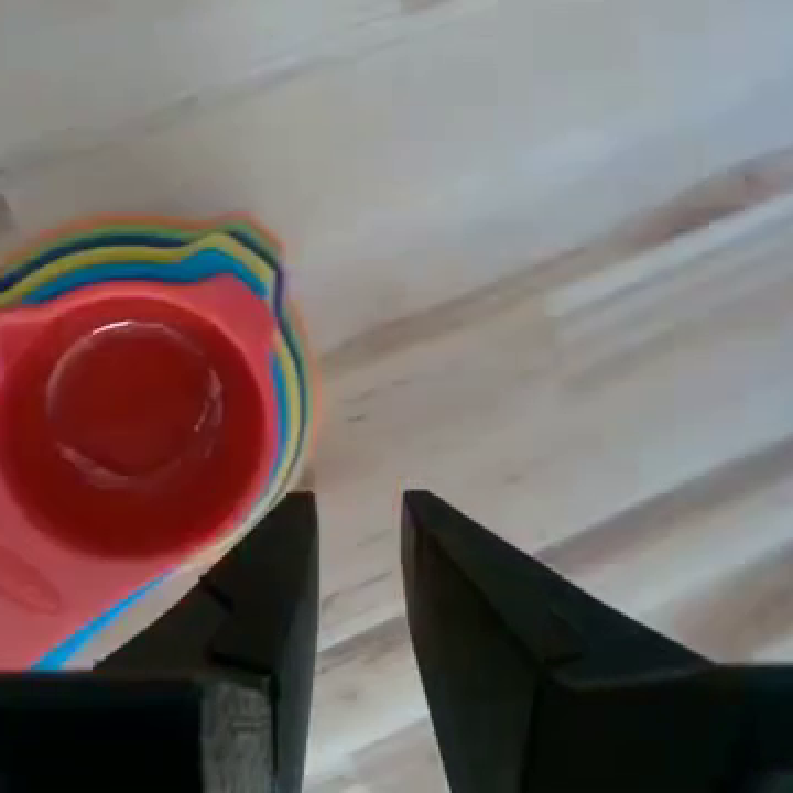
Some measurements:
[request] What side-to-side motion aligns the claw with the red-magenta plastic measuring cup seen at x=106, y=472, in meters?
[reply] left by 0.052m
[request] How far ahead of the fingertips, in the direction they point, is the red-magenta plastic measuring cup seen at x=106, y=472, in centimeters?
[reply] 4.2cm
